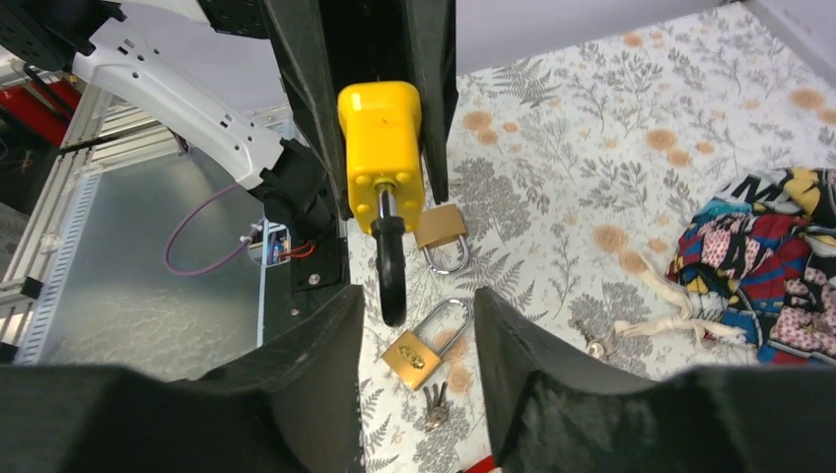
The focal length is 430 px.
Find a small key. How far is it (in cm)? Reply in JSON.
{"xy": [437, 403], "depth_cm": 46.5}
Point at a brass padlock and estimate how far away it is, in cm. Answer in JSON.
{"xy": [410, 357], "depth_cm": 48.3}
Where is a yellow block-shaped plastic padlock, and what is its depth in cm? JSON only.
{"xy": [379, 105], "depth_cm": 13.8}
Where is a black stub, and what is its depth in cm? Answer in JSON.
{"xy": [247, 22], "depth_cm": 27.5}
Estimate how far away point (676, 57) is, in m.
0.664
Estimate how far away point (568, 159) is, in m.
0.602
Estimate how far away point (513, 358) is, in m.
0.087
